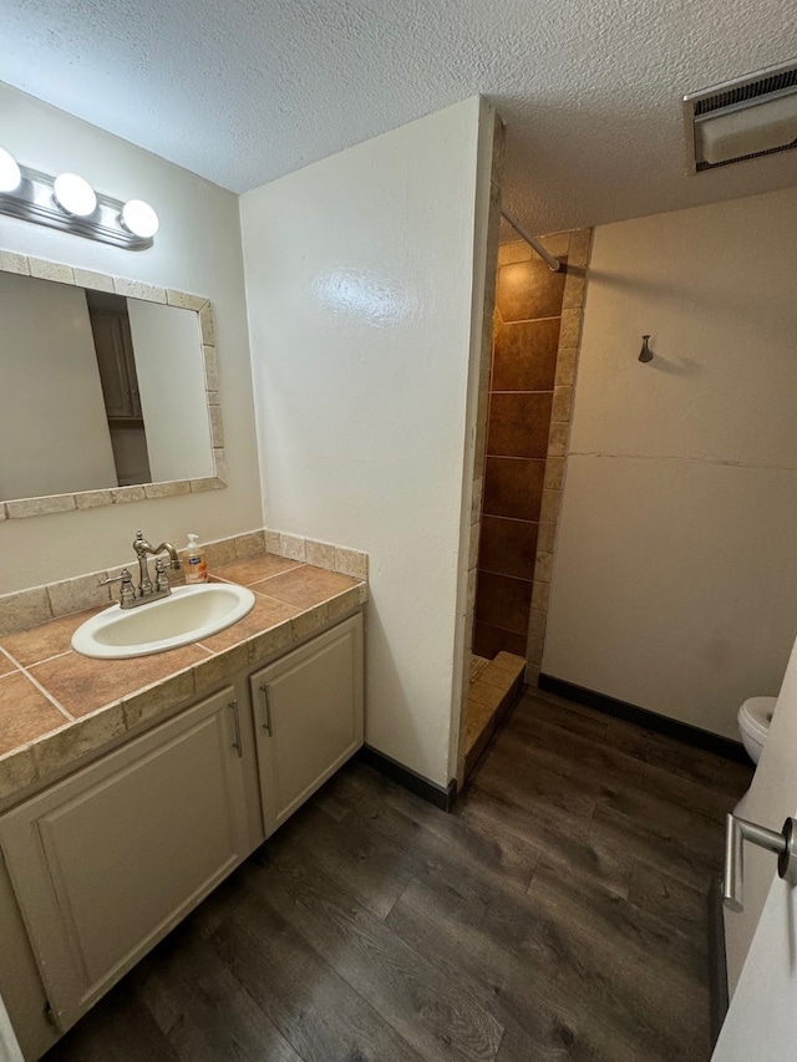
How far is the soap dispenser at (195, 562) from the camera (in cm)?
155.3
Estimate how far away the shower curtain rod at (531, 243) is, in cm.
150.2
